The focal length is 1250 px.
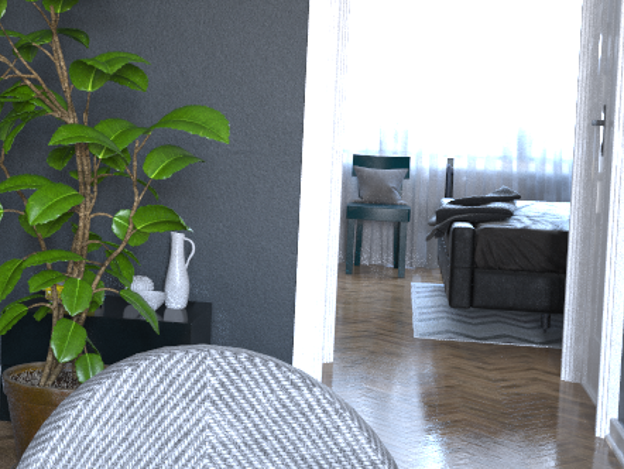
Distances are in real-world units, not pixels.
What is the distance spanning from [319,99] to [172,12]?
63 centimetres

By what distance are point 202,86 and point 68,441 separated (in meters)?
3.25

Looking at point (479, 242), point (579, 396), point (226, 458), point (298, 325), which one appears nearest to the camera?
point (226, 458)

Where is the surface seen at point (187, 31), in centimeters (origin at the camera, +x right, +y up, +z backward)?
(-46, 75, -456)

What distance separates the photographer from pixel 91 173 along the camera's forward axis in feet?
11.9

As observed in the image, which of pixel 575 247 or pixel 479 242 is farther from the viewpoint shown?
pixel 479 242

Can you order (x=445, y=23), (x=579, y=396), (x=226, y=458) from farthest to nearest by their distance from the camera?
(x=445, y=23)
(x=579, y=396)
(x=226, y=458)

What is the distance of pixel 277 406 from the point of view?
1.51 m

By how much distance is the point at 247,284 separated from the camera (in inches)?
182

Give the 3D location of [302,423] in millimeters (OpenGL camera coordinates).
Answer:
(-12, -223, -1505)

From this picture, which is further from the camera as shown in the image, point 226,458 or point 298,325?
point 298,325

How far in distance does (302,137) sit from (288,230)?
13.6 inches

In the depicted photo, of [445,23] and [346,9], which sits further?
[445,23]

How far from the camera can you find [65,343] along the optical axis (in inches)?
133

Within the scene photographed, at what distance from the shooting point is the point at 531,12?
892 centimetres

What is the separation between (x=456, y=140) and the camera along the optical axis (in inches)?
356

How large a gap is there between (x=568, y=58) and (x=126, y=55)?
19.1 feet

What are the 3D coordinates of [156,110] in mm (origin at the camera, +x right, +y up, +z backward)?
(-577, 457, -4593)

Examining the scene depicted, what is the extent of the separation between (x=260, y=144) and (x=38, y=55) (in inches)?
35.5

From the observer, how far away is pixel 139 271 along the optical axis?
183 inches

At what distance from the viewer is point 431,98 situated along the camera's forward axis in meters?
8.99

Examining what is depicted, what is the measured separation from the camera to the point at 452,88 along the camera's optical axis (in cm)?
944

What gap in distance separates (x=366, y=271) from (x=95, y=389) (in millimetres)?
7335
